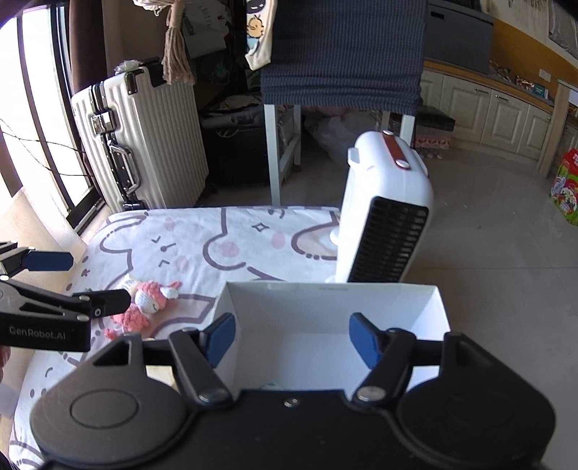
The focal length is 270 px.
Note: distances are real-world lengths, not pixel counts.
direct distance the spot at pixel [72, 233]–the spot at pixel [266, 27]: 67.5 centimetres
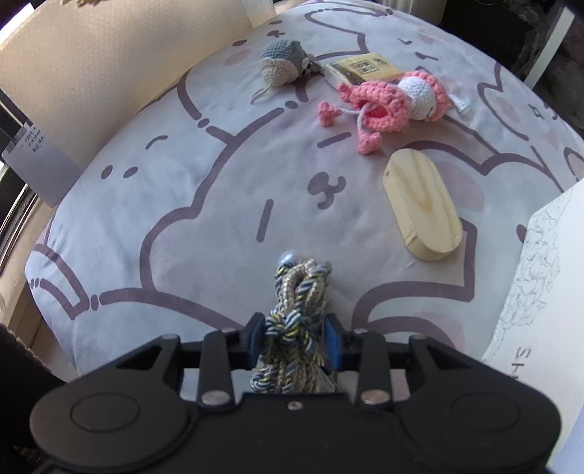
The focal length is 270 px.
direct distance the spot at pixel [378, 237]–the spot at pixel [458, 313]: 8.9 centimetres
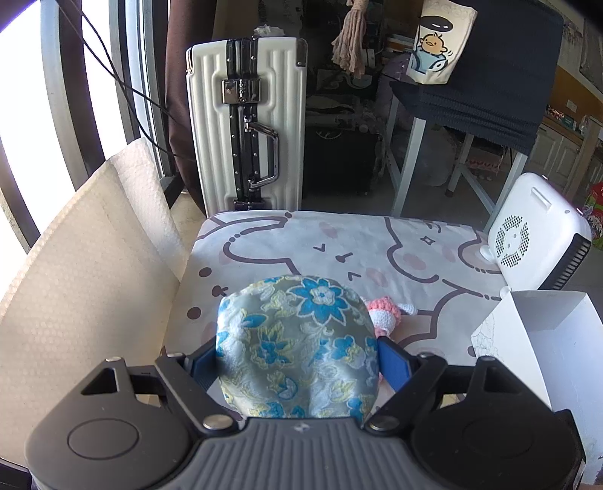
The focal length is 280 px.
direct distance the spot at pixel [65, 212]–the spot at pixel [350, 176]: 85.7 centimetres
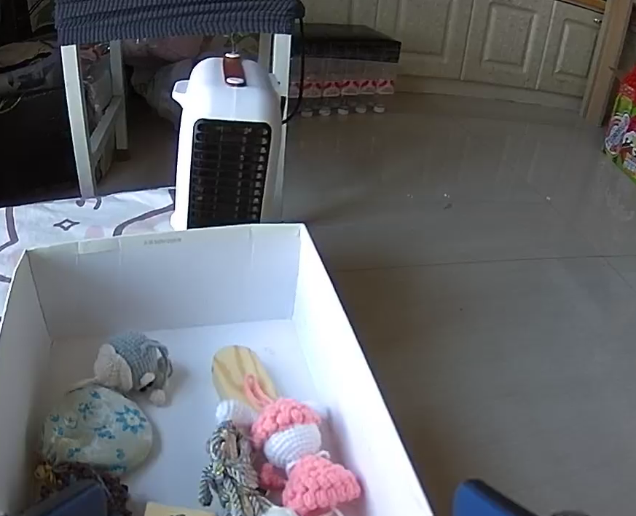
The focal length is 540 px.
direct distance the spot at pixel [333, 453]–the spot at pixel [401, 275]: 54.8 centimetres
